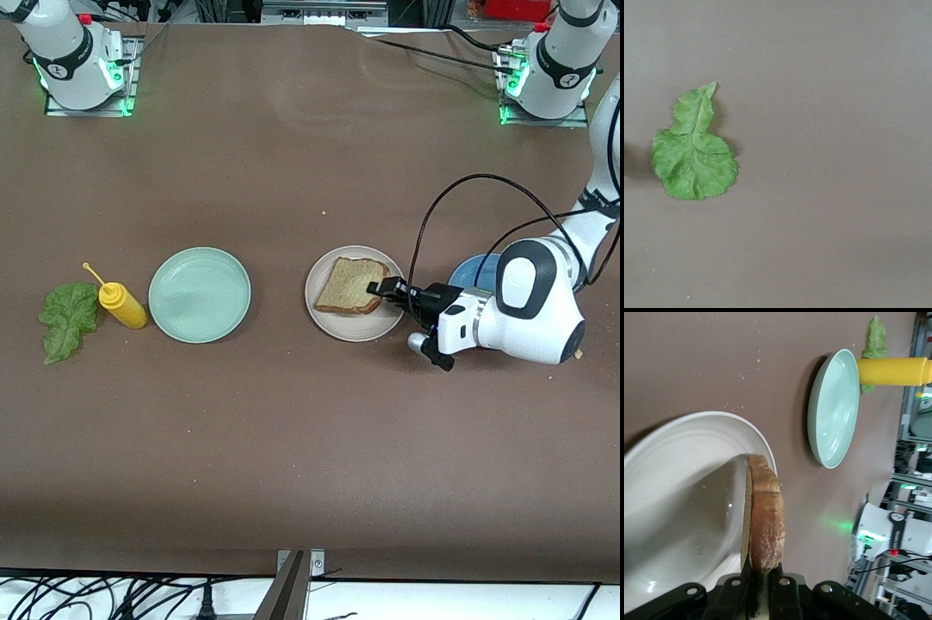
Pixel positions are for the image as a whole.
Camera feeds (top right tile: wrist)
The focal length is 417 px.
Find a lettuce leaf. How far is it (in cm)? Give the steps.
Pixel: (695, 148)
Edges: (677, 100), (704, 199)
Size in the image = sqrt((704 - 677)^2 + (199 - 100)^2) = 103 px
True size ≈ 14.8 cm
Distance from the camera = focal length * true size / size in the image = 417 * 14.8 / 103 = 59.9 cm
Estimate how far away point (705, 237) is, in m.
0.63
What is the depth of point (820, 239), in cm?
62.9
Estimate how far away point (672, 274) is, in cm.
63.5
